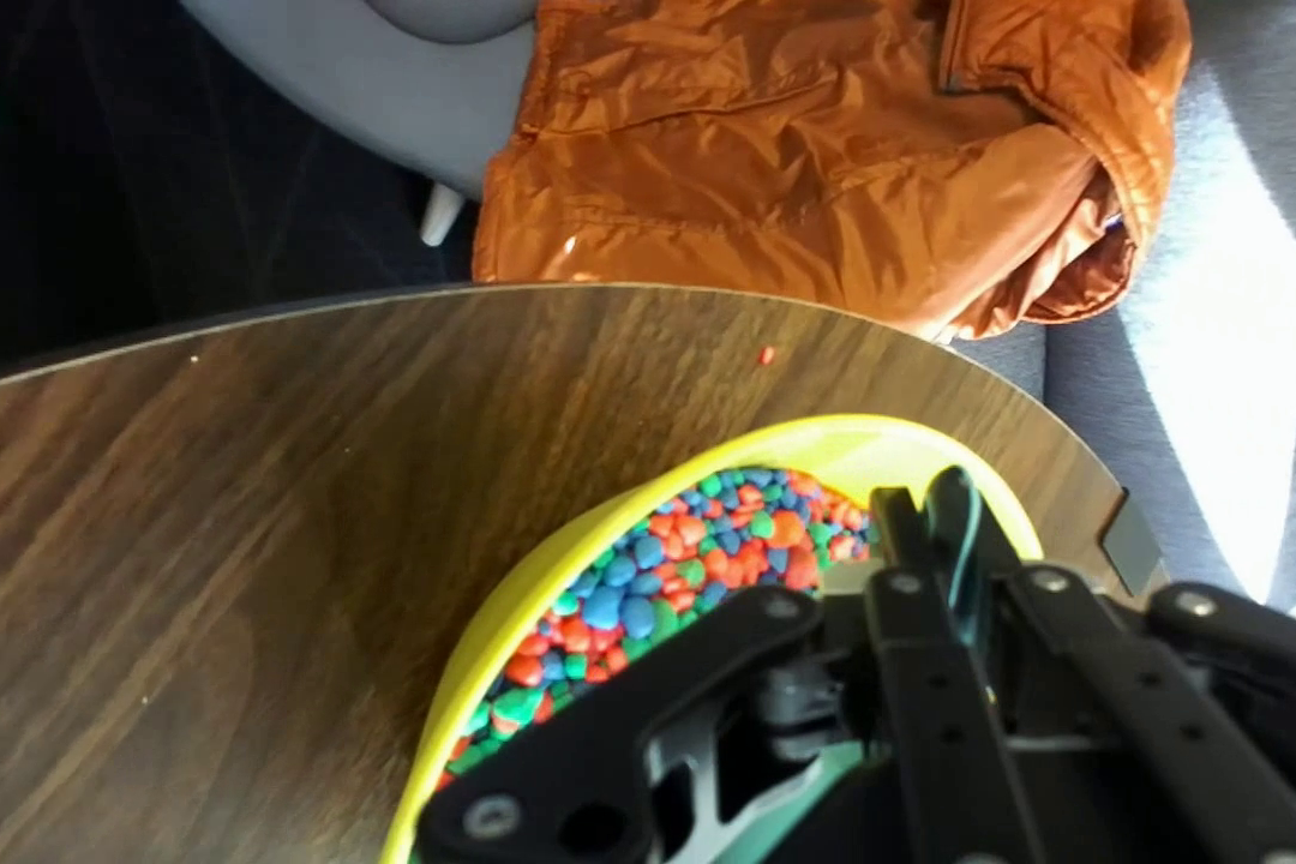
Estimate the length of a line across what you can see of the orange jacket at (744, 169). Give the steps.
Real size: about 56.2 cm
Endpoints: (487, 169), (1171, 169)
Size in the image = 1171 - 487 = 684 px
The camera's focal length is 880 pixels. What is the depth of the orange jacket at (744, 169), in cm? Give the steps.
Distance from the camera = focal length * real size / size in the image = 880 * 56.2 / 684 = 72.3 cm
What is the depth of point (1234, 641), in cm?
11.3
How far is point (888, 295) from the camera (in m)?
0.63
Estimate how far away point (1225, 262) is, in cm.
137.1
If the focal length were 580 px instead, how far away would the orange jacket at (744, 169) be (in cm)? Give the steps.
Distance from the camera = focal length * real size / size in the image = 580 * 56.2 / 684 = 47.7 cm
